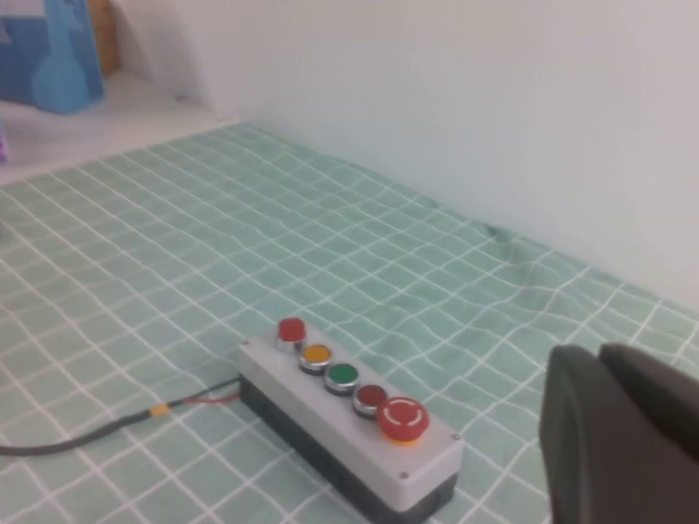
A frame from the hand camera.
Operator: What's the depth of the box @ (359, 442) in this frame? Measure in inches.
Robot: Approx. 19.4 inches
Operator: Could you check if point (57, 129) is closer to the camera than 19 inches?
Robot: No
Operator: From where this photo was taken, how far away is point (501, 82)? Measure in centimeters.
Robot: Approx. 85.1 centimeters
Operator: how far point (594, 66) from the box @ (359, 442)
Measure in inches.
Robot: Approx. 20.7 inches
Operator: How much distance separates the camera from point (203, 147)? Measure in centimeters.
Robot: Approx. 114.3 centimeters
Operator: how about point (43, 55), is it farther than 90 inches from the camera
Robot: No
